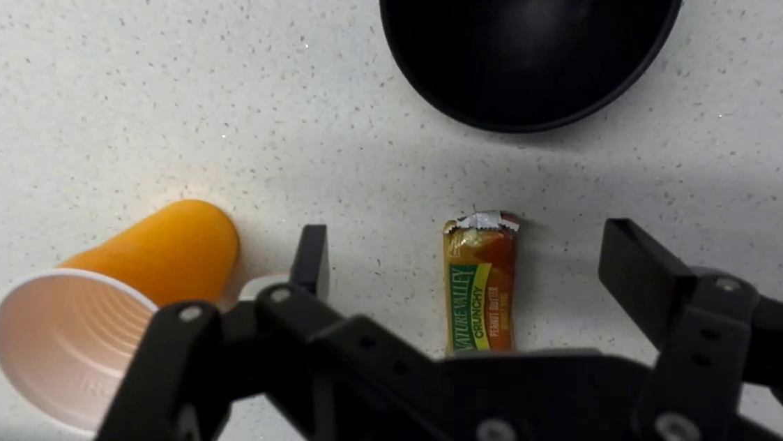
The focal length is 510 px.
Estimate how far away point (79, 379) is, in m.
0.259
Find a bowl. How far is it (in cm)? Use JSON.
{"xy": [531, 29], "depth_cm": 26.5}
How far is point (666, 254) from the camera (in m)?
0.132
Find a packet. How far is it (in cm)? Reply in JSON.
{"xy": [480, 287], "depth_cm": 29.9}
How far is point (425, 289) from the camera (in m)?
0.332
